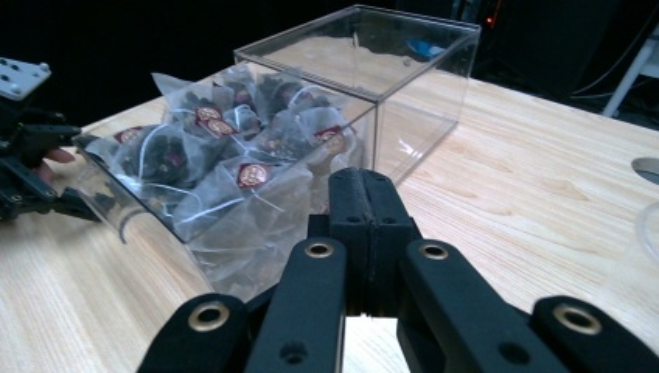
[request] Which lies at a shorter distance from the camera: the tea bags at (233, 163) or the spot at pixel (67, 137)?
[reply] I'd say the tea bags at (233, 163).
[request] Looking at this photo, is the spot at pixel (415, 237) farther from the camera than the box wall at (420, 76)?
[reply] nope
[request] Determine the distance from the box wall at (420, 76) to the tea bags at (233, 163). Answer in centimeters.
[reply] roughly 16.0 cm
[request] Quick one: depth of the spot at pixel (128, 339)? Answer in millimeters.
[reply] Its depth is about 224 mm.
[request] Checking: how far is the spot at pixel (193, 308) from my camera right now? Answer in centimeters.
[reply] Roughly 6.1 cm from the viewpoint.
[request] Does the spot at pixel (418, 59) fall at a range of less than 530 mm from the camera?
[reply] yep
